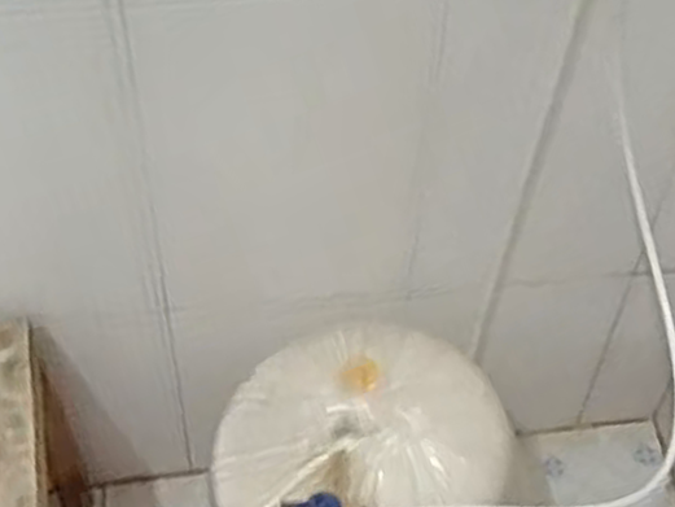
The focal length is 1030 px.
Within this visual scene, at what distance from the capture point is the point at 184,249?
2.676 ft

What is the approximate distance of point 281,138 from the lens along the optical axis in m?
0.752

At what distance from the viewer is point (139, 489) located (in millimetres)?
1010

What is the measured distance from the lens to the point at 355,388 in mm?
697

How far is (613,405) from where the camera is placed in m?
1.021

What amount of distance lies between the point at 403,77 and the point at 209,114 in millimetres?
136

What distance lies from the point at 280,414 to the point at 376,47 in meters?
0.255

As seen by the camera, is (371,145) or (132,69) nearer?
(132,69)

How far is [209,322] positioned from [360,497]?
27.5 cm

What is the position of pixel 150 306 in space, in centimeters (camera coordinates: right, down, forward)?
(-15.1, 4.4, 86.0)

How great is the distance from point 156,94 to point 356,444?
0.265 metres

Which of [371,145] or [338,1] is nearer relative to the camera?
[338,1]

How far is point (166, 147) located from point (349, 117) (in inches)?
5.12

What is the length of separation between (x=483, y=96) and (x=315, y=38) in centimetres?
13.0

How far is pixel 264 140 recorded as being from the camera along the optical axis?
0.753m

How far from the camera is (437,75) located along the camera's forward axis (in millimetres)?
716

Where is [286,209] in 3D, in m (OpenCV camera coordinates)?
(-0.038, -0.034, 0.808)

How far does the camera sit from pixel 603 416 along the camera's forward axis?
1034mm

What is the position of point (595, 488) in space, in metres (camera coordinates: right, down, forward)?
(0.264, 0.239, 1.023)

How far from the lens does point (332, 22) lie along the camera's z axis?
2.219 feet
